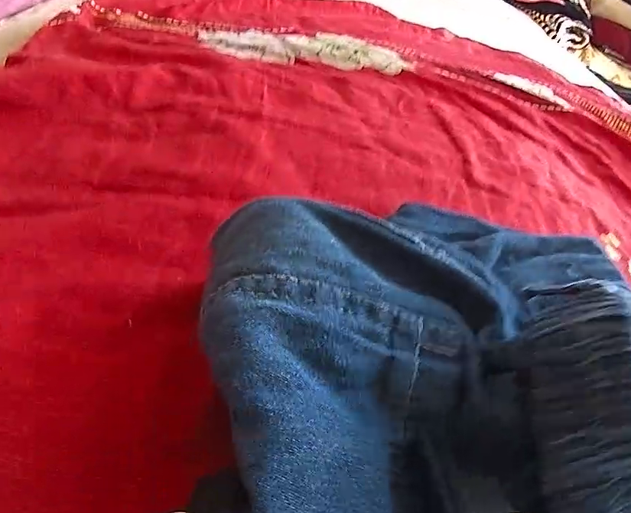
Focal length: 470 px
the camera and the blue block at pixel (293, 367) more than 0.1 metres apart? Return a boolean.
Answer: There isn't a blue block in this view.
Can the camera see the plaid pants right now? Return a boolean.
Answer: false
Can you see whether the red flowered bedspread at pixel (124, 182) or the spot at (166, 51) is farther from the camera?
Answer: Of the two, the red flowered bedspread at pixel (124, 182) and the spot at (166, 51), the farther is the spot at (166, 51).
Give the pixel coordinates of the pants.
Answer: (353, 397)
